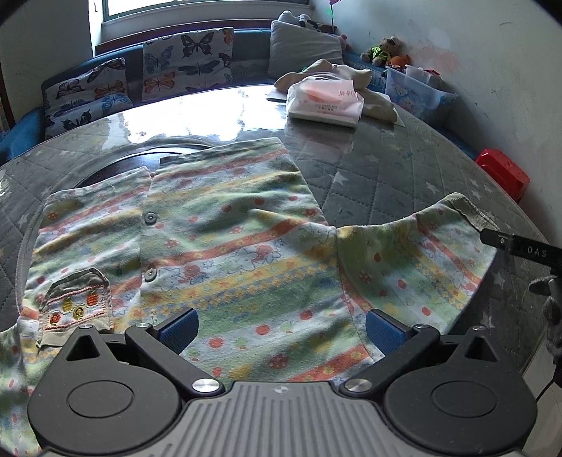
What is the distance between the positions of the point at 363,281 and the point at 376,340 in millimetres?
95

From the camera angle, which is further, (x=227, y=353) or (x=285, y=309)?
(x=285, y=309)

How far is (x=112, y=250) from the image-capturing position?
21.4 centimetres

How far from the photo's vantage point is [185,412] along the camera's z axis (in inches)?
1.93

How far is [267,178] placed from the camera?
0.934ft

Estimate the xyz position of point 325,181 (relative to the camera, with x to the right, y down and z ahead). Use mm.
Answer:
(50, -78, 301)

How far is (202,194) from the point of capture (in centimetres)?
27.3

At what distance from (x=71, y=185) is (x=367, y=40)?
92.01 inches

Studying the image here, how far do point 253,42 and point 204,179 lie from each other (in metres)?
1.826

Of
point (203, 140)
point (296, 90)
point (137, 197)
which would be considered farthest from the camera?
point (296, 90)

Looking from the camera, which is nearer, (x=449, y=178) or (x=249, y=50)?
(x=449, y=178)

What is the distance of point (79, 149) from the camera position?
1.100 ft

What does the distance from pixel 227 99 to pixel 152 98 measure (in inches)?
50.43

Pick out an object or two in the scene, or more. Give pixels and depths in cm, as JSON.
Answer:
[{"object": "grey chest pocket", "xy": [76, 299], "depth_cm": 17.6}]

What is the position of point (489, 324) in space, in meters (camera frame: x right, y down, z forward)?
(0.210, 0.078, 0.195)

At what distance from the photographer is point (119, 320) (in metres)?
0.171

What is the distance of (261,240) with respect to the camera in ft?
0.758

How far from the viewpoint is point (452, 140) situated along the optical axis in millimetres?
1208
